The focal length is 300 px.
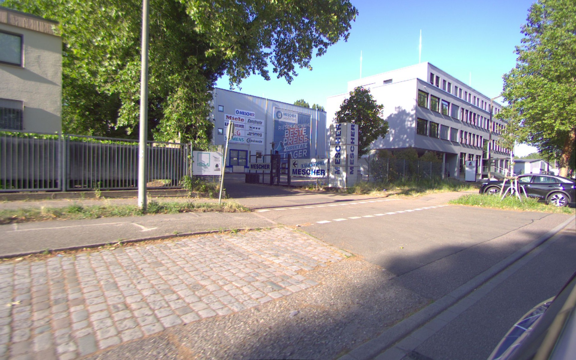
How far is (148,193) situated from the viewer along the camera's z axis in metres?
9.63

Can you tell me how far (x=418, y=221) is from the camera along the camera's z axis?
8.67 meters

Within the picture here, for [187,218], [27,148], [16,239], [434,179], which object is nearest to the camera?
[16,239]

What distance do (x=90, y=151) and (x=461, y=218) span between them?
12811mm

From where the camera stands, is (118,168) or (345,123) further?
(345,123)

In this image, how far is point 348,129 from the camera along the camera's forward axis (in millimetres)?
19674

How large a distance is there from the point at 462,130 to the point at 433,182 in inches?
1117

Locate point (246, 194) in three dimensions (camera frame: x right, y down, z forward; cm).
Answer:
(-192, 89, 1505)

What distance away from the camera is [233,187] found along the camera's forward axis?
65.2 feet

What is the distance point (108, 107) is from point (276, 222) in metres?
16.7

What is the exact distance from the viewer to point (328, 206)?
1165 centimetres

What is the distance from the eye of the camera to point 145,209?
314 inches

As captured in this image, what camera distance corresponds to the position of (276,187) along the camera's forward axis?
69.4 feet

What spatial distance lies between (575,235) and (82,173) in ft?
49.1

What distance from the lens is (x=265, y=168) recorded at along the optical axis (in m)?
24.1

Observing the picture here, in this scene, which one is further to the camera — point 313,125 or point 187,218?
point 313,125

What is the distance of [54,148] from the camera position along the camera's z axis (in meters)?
9.75

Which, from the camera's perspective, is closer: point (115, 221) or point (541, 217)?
point (115, 221)

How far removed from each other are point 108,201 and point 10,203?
2494 mm

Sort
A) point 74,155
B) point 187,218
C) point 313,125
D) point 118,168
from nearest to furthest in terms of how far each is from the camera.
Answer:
1. point 187,218
2. point 74,155
3. point 118,168
4. point 313,125

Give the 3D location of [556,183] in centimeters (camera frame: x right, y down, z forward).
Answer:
(1387, 32, 1518)

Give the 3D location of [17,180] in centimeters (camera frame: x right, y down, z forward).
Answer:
(-867, 13, 970)

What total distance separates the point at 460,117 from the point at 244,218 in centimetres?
4634
